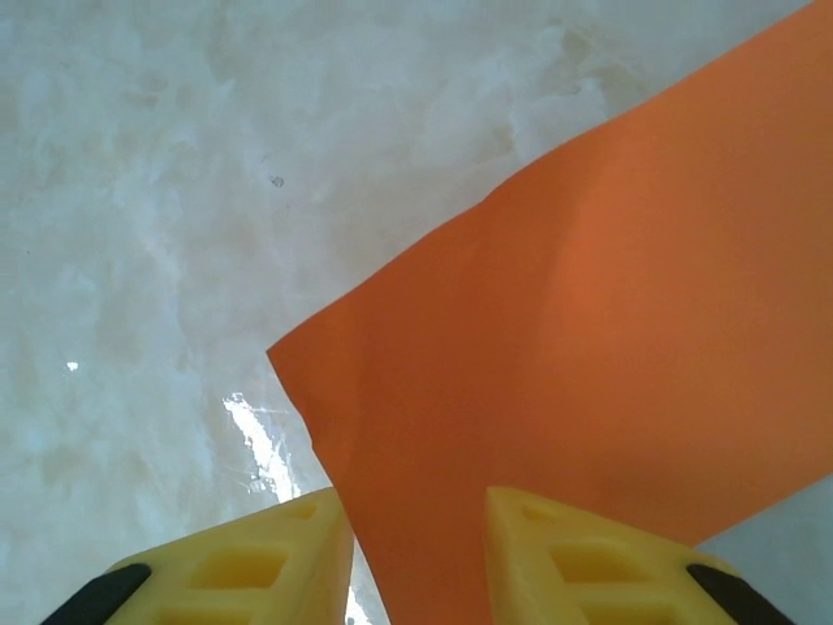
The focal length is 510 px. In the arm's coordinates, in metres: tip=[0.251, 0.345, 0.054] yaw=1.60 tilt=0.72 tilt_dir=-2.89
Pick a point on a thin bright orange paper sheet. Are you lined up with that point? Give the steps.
Thin bright orange paper sheet: at (605, 344)
Going straight down, the gripper lands at: (450, 493)
Gap right in the picture ~ 0.042 m
Gap up in the picture ~ 0.037 m
Picture right, in the arm's axes = (cos(yaw), sin(yaw)) = (cos(1.60), sin(1.60)) = (-0.029, 1.000)
Picture up, in the arm's axes = (-sin(yaw), cos(yaw)) = (-1.000, -0.029)
Move = gap right * picture right + gap up * picture up = 0.042 * (-0.029, 1.000) + 0.037 * (-1.000, -0.029) = (-0.038, 0.041) m
New position = tip + move = (0.251, 0.345) + (-0.038, 0.041) = (0.213, 0.386) m
Length of the move = sqrt((-0.038)**2 + 0.041**2) = 0.056 m
Lined up (within 0.02 m)? 0.056 >= 0.02, so no
